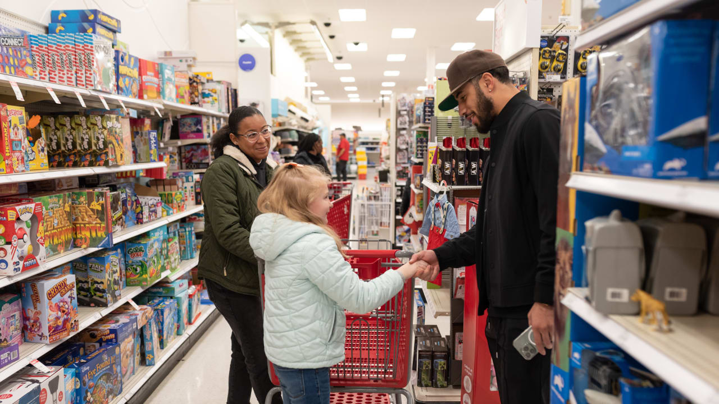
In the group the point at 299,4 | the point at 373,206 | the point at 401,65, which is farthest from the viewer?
the point at 401,65

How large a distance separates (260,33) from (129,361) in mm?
9862

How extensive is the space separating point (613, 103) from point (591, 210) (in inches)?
11.1

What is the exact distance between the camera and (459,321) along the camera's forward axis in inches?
124

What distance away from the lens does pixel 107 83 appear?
2.87m

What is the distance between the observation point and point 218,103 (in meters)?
4.88

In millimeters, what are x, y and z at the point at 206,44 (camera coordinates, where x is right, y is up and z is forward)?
(-1884, 1939, 5625)

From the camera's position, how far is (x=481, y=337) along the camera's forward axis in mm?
2693

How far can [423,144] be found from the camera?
19.1 feet

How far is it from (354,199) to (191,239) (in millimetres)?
2940

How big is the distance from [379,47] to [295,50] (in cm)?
241

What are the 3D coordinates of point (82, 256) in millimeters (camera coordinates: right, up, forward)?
(-1806, -358, 2984)

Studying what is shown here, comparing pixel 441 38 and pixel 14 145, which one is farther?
pixel 441 38

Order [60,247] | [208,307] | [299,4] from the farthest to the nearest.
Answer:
[299,4], [208,307], [60,247]

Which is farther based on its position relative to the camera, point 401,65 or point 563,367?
point 401,65

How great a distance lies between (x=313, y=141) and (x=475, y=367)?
440 cm

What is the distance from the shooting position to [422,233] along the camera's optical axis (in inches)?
135

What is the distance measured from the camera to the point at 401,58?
1492 centimetres

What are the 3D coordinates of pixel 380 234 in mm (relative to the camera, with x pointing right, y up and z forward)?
(346, -530, 7504)

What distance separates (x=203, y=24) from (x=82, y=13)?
8.93 ft

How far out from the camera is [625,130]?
3.07 feet

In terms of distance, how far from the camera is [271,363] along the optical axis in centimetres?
214

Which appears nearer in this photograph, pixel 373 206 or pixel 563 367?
pixel 563 367
